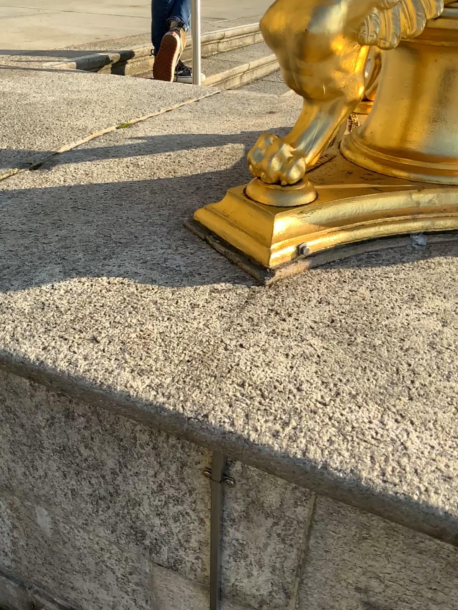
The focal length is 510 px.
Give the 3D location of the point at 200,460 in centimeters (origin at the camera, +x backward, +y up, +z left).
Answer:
(-72, -23, 4)

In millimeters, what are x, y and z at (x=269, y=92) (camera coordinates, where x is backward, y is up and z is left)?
(-1662, 677, -137)

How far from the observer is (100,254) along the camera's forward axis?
0.74 meters

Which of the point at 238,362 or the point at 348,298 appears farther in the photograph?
the point at 348,298

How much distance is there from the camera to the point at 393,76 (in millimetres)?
837

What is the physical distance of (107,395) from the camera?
0.52 metres

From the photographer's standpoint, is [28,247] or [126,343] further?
[28,247]

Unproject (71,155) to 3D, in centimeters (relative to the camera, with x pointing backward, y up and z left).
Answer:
(-109, 31, 34)

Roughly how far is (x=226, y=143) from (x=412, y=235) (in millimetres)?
552

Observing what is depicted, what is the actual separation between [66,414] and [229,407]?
15.9 inches

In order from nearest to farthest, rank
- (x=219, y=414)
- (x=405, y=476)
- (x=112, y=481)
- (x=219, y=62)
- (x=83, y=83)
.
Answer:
(x=405, y=476) → (x=219, y=414) → (x=112, y=481) → (x=83, y=83) → (x=219, y=62)

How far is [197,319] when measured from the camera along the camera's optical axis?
2.05 ft

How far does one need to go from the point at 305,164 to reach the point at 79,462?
623 mm

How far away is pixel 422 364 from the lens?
0.56 metres

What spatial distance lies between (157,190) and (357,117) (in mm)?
395

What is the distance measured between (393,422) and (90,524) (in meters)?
0.72

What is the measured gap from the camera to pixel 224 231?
0.76 m

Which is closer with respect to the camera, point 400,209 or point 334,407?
point 334,407

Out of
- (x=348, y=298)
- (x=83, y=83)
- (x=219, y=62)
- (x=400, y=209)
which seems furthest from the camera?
(x=219, y=62)

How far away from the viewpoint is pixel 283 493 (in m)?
0.69

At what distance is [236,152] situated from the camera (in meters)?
1.12

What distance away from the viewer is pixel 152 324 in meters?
0.62

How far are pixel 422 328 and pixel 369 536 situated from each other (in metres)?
0.28
